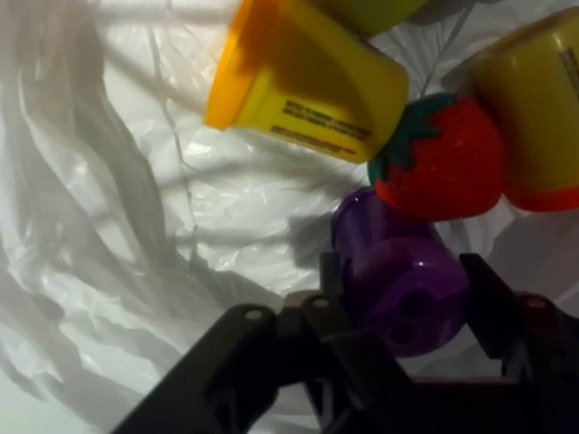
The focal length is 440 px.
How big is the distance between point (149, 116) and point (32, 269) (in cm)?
6.8

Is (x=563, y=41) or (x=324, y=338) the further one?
(x=563, y=41)

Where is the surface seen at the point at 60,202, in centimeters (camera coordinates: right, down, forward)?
(-7.9, -0.5, 15.8)

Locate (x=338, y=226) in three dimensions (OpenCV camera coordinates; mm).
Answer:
(20, 4, 182)

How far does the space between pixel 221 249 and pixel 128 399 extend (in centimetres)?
6.9

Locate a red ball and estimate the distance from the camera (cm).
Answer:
[452,163], 13.6 cm

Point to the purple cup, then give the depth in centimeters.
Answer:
[409,295], 13.7 centimeters

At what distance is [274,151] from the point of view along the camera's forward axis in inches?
7.16

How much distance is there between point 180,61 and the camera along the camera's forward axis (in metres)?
0.165

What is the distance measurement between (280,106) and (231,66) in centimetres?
1.8

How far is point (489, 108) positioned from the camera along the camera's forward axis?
148 mm

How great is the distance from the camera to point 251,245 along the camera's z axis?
7.91 inches

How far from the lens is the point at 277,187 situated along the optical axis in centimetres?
18.8

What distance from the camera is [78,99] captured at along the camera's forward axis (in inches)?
6.35

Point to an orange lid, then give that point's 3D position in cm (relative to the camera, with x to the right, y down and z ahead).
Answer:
(240,67), at (-1.3, -4.1, 12.4)

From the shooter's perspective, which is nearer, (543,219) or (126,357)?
(126,357)

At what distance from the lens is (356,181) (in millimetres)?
186

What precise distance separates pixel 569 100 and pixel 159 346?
160 millimetres

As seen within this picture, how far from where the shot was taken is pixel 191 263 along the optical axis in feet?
0.658
